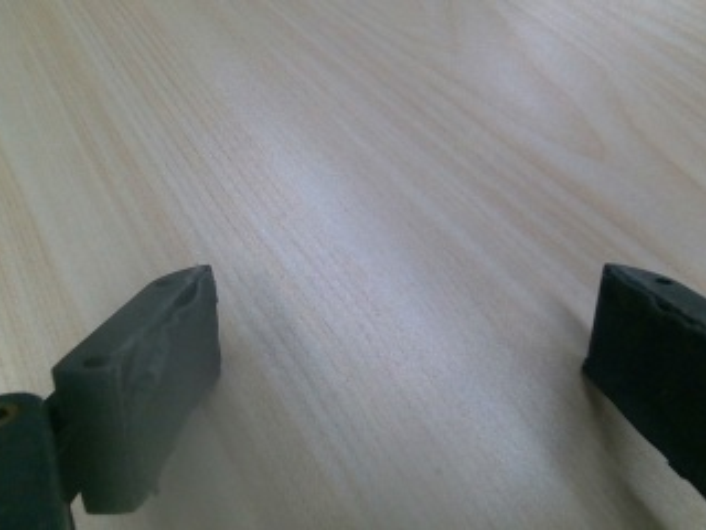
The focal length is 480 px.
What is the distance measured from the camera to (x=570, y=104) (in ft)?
0.451

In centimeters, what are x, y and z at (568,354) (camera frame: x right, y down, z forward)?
(4.7, 1.9, 10.3)

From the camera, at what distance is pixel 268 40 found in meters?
0.154

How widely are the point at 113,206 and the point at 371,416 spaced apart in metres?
0.084

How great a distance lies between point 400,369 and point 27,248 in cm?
9.5

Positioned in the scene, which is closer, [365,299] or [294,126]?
[365,299]

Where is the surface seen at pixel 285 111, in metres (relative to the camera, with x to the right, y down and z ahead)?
(-0.019, -0.044, 0.138)

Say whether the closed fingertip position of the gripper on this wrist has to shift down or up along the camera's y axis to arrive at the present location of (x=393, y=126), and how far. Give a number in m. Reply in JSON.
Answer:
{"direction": "up", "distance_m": 0.047}

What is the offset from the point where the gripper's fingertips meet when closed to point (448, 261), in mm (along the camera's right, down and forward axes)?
(12, -9, 2)

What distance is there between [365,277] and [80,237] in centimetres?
7.1

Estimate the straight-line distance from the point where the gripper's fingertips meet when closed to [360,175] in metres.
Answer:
0.036

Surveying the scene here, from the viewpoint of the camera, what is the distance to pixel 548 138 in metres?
0.132

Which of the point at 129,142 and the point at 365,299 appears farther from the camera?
the point at 129,142

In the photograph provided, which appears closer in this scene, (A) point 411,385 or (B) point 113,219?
(A) point 411,385

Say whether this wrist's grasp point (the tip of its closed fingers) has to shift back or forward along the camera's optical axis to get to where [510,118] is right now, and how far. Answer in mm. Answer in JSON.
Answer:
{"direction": "forward", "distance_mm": 23}

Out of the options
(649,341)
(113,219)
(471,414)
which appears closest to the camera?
(649,341)

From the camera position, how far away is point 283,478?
9.2 centimetres

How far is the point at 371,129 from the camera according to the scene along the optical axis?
135 mm

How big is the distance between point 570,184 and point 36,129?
0.149 metres

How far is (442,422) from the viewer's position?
9.6 cm

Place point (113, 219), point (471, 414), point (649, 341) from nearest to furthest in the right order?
point (649, 341) < point (471, 414) < point (113, 219)

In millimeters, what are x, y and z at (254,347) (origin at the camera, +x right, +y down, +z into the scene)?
(-21, 18, 105)

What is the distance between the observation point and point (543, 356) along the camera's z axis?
0.336 feet

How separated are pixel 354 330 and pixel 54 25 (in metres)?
0.147

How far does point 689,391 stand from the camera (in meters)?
0.064

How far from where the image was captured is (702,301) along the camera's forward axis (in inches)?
2.73

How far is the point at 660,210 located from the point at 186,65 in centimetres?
14.2
